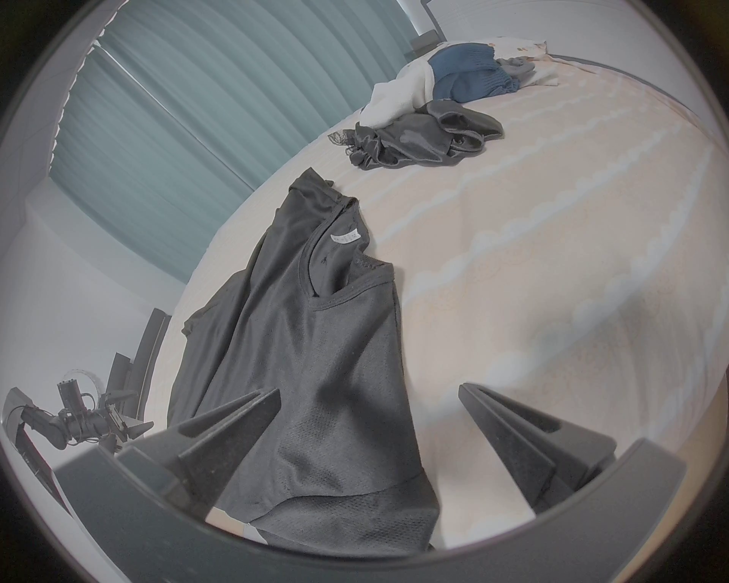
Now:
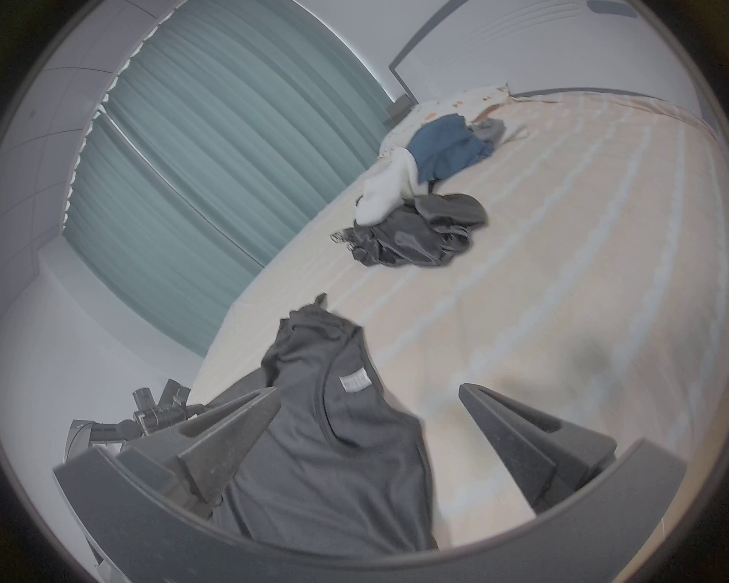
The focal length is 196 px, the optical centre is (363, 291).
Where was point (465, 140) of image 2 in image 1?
[491, 70]
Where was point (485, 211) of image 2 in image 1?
[502, 126]
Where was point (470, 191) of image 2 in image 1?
[488, 112]
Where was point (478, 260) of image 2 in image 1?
[489, 162]
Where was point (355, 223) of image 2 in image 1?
[358, 125]
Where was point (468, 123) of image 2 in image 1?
[497, 56]
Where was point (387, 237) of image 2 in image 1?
[391, 137]
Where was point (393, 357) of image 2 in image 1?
[381, 244]
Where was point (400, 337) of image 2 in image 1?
[392, 226]
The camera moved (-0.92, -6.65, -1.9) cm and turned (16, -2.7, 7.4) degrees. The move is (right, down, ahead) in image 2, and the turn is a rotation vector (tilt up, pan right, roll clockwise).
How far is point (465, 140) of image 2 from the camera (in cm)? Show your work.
In image 1: (491, 70)
Lens distortion: too large to triangulate
Depth ≈ 32.1 cm
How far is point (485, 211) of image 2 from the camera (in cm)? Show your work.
In image 1: (502, 126)
Lens distortion: too large to triangulate
Depth ≈ 24.1 cm
